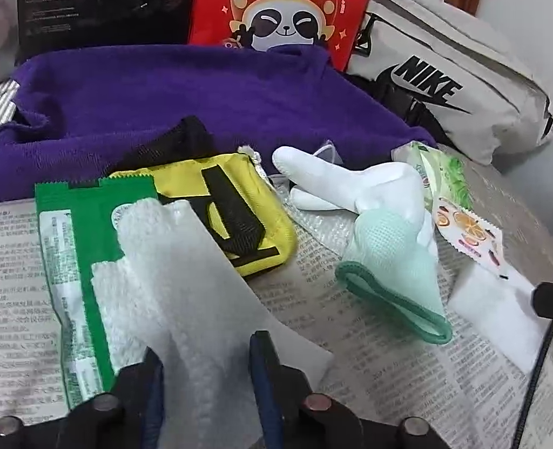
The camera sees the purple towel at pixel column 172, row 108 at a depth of 25.9 cm.
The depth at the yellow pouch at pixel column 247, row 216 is 15.7 cm.
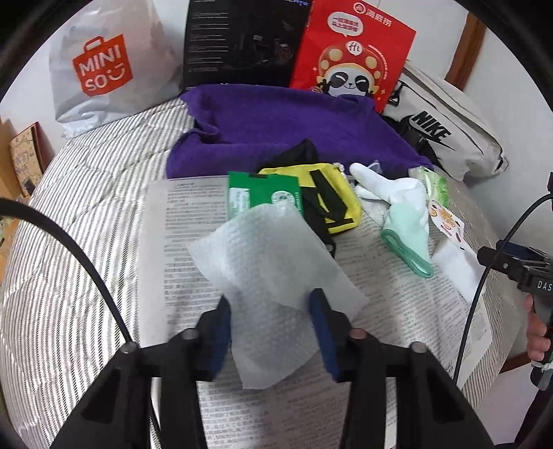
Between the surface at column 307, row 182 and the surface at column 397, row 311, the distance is 13.7 cm.
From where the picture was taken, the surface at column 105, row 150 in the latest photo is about 20.0 cm away.
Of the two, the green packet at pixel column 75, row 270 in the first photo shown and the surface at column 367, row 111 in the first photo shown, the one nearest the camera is the green packet at pixel column 75, row 270 in the first photo shown.
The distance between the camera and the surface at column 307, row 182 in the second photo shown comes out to 18.2 cm.
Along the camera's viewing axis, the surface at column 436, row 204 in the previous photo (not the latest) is 20.8 cm out.
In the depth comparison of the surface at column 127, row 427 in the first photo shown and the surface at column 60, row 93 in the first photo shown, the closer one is the surface at column 127, row 427 in the first photo shown.
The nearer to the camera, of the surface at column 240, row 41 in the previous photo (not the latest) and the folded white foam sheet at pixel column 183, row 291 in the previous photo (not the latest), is the folded white foam sheet at pixel column 183, row 291 in the previous photo (not the latest).
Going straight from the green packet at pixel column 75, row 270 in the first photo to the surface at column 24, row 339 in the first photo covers 3.7 cm.
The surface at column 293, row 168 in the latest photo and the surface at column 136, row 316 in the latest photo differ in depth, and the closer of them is the surface at column 136, row 316 in the latest photo.
